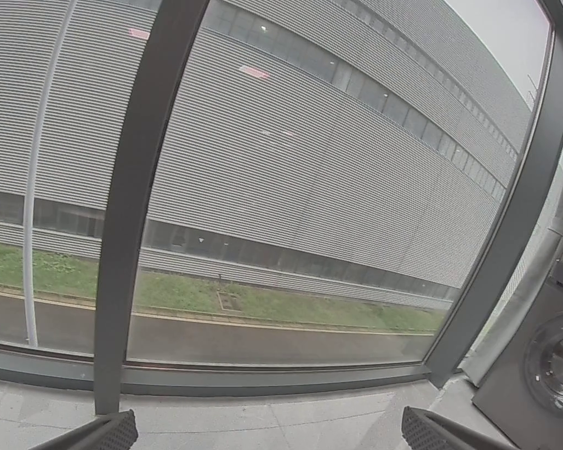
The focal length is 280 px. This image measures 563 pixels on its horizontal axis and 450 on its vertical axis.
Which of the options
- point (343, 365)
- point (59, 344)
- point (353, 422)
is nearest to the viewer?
point (59, 344)

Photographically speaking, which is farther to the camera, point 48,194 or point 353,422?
point 353,422

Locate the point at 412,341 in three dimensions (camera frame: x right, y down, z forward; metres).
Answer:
(0.625, 0.526, 1.202)

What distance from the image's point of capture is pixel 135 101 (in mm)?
416

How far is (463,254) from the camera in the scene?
3.779ft

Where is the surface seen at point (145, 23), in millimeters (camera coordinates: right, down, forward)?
(-275, -436, 509)

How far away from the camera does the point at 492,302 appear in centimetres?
111.2

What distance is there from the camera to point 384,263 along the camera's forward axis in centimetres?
96.4

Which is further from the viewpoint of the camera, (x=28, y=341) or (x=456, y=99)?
(x=456, y=99)

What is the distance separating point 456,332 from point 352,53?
127.5 centimetres

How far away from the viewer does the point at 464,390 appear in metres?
1.240

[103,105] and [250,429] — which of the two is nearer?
[103,105]

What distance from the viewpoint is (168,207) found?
641 mm

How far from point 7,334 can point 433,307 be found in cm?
159.2

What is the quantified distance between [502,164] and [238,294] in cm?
124.1

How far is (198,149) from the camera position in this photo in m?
0.625

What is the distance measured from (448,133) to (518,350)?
1.081 metres

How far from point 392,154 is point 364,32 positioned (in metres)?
0.355

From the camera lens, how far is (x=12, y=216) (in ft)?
1.638

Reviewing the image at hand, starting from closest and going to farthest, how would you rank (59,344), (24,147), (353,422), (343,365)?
(24,147) → (59,344) → (353,422) → (343,365)

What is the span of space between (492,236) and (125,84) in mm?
1506

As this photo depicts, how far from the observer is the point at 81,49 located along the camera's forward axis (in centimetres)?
47.3

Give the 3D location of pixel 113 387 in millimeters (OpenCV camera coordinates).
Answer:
(-396, 369, 531)
